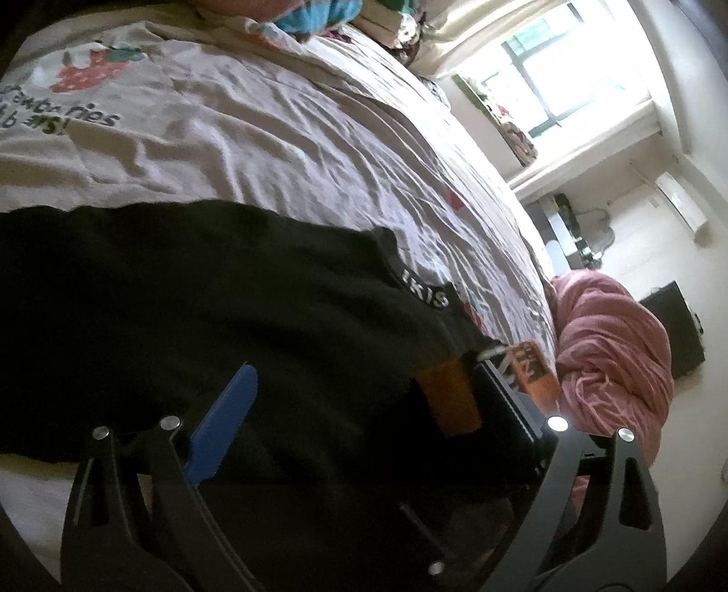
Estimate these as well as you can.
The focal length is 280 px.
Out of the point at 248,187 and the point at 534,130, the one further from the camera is the point at 534,130.
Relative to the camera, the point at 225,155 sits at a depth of 19.0 centimetres.
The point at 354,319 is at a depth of 21.9 centimetres.
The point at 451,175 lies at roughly 63.2 centimetres from the camera.
